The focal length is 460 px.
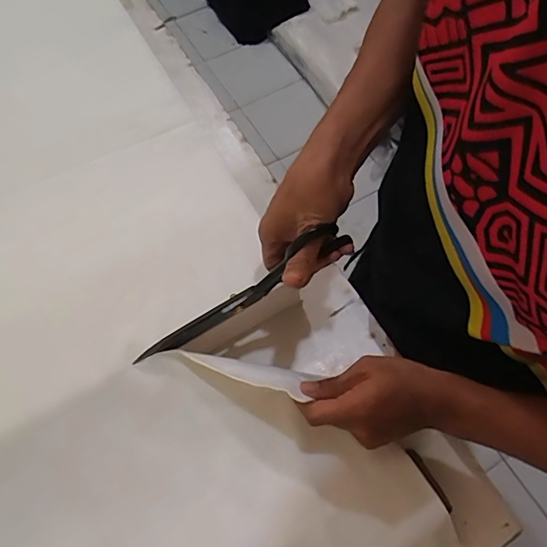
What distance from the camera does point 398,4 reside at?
0.431m

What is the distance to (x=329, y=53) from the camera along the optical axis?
1.761 metres

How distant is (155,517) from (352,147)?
1.310ft

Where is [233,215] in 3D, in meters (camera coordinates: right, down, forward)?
(-0.047, -0.068, 0.550)

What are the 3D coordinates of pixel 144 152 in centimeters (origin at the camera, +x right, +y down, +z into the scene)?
(-16.7, -15.7, 60.1)

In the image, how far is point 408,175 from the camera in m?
0.562

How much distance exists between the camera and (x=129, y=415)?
48.2 centimetres

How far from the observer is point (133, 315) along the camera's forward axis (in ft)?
1.661

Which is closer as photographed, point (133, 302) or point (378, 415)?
point (378, 415)

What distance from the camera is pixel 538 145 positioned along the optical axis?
0.281 m

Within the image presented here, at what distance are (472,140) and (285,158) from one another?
1438mm

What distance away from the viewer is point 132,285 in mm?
515

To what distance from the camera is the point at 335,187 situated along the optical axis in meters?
0.417

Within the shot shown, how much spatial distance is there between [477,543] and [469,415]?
155 mm

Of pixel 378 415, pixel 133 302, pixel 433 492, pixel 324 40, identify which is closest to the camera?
pixel 378 415

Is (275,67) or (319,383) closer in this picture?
(319,383)

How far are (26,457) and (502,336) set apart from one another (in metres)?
0.458

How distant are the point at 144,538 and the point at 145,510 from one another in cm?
2.4

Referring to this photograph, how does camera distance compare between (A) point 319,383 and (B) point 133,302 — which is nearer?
(A) point 319,383

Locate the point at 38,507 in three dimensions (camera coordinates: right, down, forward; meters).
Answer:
(-0.223, 0.222, 0.444)

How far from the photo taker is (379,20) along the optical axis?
445mm

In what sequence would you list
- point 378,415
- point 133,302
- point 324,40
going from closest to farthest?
point 378,415 < point 133,302 < point 324,40

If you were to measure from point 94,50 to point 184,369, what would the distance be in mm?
528
